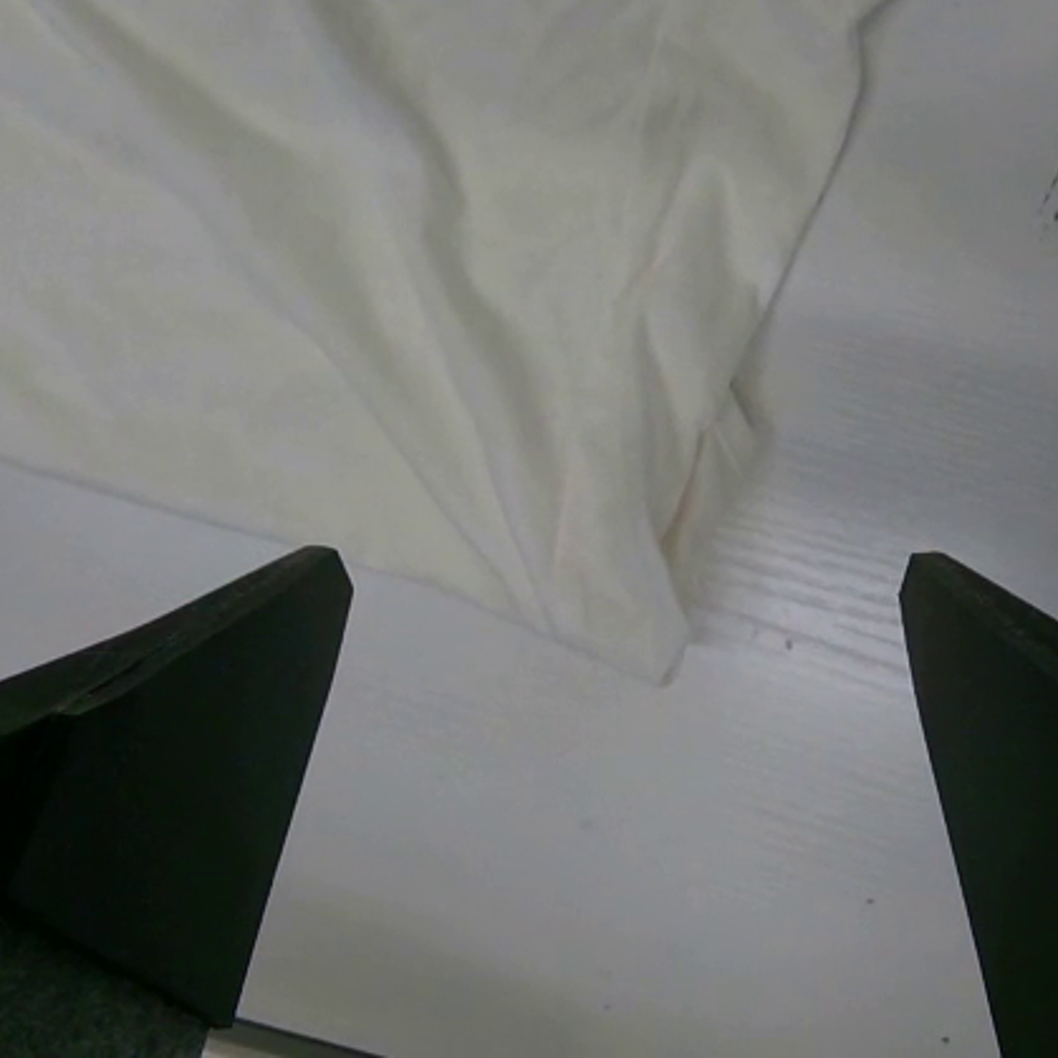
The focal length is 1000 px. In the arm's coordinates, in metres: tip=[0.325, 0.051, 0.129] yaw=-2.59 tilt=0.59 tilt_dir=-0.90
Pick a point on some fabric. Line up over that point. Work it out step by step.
Fabric: pixel (342, 198)
Where the gripper would land: (676, 395)
Error right in the image: about -0.083 m
Error up in the image: about 0.050 m
Image right, in the arm's axes = (cos(yaw), sin(yaw)) = (cos(-2.59), sin(-2.59)) = (-0.852, -0.524)
Image up, in the arm's axes = (-sin(yaw), cos(yaw)) = (0.524, -0.852)
Move = error right * image right + error up * image up = -0.083 * (-0.852, -0.524) + 0.050 * (0.524, -0.852) = (0.097, 0.001) m
New position = tip + move = (0.325, 0.051) + (0.097, 0.001) = (0.422, 0.052) m
Distance to move = sqrt(0.097^2 + 0.001^2) = 0.097 m
Lined up to begin with (within 0.02 m)? 0.097 >= 0.02, so no
